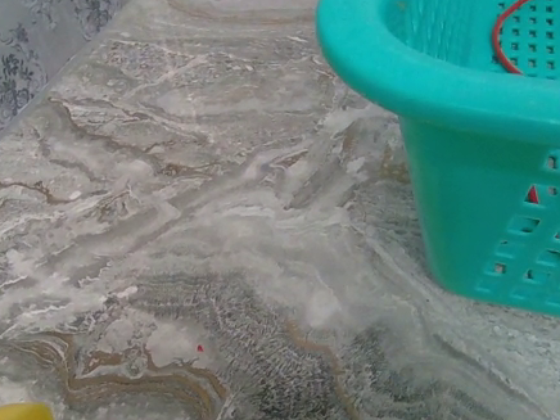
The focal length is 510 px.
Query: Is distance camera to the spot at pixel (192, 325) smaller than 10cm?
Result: no
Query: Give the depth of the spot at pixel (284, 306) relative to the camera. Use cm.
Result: 17.9cm
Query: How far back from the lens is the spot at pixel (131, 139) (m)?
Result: 0.251m
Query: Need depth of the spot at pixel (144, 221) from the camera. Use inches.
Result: 8.4in
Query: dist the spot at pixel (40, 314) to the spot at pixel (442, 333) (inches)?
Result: 5.7in
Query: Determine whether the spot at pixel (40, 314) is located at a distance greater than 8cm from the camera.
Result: yes
